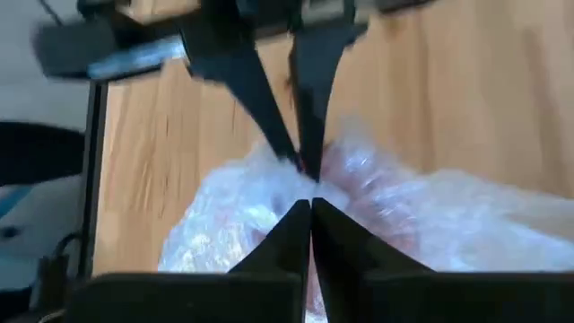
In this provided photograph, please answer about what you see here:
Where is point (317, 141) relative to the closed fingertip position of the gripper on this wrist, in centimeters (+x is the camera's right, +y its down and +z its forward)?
(0.6, -2.9, 3.6)

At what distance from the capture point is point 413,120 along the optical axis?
0.269 m

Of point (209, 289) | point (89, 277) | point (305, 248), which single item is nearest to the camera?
point (209, 289)

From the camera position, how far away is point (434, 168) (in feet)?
0.854

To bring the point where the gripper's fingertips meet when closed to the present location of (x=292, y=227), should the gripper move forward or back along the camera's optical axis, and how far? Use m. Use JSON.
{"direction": "back", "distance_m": 0.032}

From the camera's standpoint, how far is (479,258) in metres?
0.242

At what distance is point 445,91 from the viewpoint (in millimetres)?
272

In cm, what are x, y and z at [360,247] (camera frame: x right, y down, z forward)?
(1.7, 2.0, 6.7)

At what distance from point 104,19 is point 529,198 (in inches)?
12.85

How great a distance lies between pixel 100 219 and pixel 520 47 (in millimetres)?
431

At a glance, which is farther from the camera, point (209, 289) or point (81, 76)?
point (81, 76)

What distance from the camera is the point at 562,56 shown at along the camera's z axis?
0.271m

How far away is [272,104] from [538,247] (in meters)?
0.261

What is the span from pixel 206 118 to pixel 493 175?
26.8 centimetres

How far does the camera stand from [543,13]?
0.280 metres

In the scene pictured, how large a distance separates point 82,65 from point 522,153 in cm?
32.8

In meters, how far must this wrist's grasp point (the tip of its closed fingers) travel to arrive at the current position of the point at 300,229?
0.034

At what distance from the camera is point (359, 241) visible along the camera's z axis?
2.74 inches

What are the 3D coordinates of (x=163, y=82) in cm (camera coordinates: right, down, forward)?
(-12.3, -8.1, 29.2)

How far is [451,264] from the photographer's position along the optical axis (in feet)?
0.796

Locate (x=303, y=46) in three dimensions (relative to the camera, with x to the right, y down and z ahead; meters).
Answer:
(0.008, -0.049, 0.123)

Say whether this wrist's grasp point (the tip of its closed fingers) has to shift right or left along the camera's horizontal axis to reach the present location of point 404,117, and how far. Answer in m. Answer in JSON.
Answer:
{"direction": "right", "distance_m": 0.101}

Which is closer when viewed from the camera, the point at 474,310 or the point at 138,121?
the point at 474,310

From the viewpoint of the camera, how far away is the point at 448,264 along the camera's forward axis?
243mm

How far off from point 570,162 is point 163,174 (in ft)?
1.208

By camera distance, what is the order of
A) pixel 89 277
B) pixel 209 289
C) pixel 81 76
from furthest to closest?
pixel 89 277
pixel 81 76
pixel 209 289

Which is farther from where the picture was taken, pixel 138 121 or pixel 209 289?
pixel 138 121
